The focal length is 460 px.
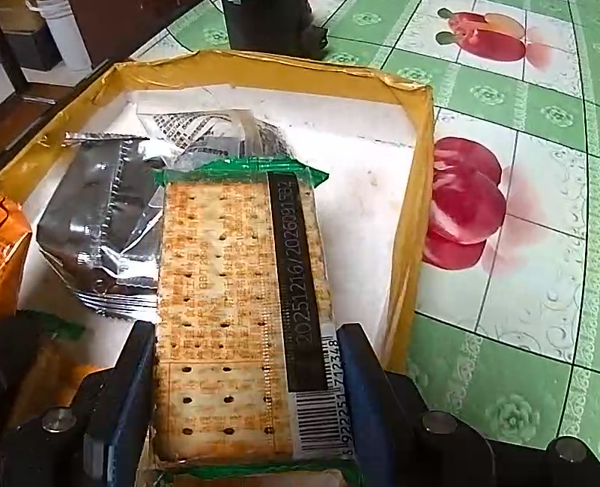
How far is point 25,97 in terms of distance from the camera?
30.37 inches

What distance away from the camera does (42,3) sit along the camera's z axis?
1479 millimetres

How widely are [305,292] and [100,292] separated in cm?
9.9

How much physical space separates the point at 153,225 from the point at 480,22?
12.34 inches

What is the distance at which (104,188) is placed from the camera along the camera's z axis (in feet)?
0.620

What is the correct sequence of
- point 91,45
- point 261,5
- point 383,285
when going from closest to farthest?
point 383,285 → point 261,5 → point 91,45

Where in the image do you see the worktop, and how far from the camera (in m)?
(587, 174), 0.223 m

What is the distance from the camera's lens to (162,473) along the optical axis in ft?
0.310

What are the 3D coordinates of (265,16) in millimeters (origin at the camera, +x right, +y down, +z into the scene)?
(-19, -142, 263)

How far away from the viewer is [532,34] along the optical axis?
31.6 cm

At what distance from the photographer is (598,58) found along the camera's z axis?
0.972ft

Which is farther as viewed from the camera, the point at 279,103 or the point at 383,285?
the point at 279,103

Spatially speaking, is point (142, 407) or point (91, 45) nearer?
point (142, 407)

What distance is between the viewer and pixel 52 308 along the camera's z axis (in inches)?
7.22

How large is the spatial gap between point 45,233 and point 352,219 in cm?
13.8

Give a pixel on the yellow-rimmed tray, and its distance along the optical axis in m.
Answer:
(411, 219), 0.168 m

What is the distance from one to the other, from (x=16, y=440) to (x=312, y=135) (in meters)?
0.202

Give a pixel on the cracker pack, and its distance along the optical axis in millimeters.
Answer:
[240,294], 118 millimeters

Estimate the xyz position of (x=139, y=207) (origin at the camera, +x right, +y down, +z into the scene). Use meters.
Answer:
(-0.066, -0.015, 0.181)

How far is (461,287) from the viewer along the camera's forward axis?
189 millimetres
